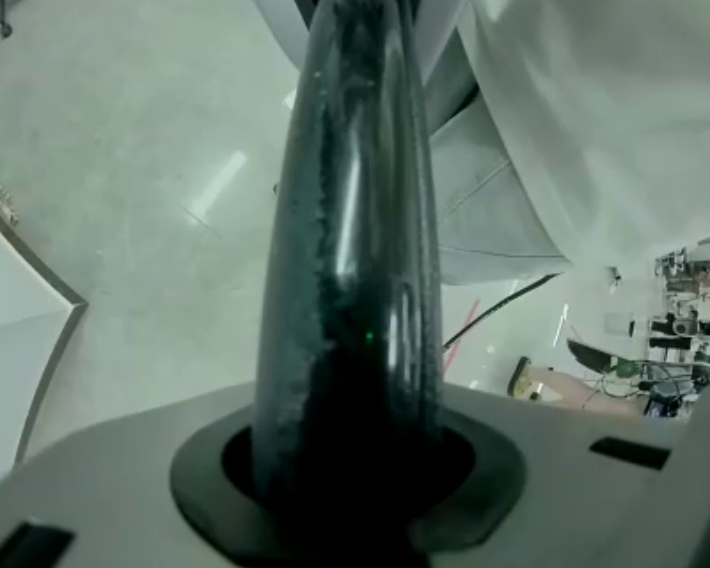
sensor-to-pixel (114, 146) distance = 666 mm
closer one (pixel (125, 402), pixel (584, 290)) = pixel (125, 402)
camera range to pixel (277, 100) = 889 mm
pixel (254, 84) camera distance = 845 mm
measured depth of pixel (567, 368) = 1875 mm
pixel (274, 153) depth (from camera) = 906 mm
